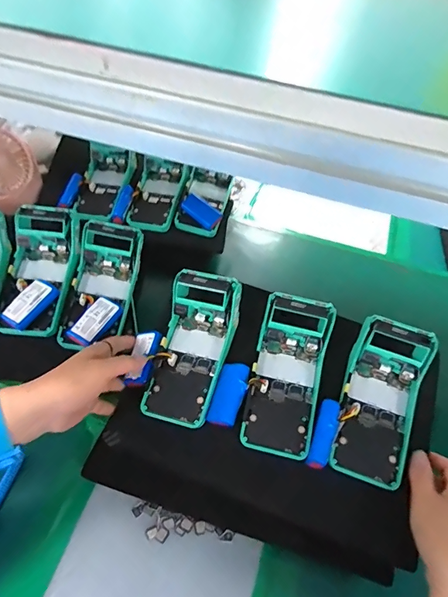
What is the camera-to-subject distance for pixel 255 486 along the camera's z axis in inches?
18.66

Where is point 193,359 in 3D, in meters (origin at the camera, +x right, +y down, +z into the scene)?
(-0.036, 0.072, 0.472)

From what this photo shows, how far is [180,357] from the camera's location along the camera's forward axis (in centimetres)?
47.6

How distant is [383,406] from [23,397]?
0.371 metres

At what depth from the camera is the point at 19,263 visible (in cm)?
55.2

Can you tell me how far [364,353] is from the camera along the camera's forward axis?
1.454ft

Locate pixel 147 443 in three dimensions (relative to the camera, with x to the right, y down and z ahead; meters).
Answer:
(-0.095, 0.180, 0.491)

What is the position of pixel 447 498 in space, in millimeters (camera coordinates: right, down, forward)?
(214, 191, 379)

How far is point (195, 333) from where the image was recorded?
0.489 meters

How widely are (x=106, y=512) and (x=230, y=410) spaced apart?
0.175 metres

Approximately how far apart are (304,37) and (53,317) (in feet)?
2.064

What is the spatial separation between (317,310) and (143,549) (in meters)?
0.313

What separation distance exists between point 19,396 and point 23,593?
0.206 metres

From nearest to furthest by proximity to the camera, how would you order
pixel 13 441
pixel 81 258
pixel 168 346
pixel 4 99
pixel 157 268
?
pixel 4 99 < pixel 13 441 < pixel 168 346 < pixel 81 258 < pixel 157 268

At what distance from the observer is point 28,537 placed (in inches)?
16.71

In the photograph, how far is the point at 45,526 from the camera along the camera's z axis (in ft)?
1.418

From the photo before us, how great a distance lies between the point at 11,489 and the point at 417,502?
433 millimetres

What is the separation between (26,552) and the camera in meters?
0.415

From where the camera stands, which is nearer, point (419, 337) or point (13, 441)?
point (13, 441)

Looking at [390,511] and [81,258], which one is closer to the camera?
[390,511]

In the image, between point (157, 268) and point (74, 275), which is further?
point (157, 268)

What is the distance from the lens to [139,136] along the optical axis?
0.278m

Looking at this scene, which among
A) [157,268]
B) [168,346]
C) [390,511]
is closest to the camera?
[390,511]
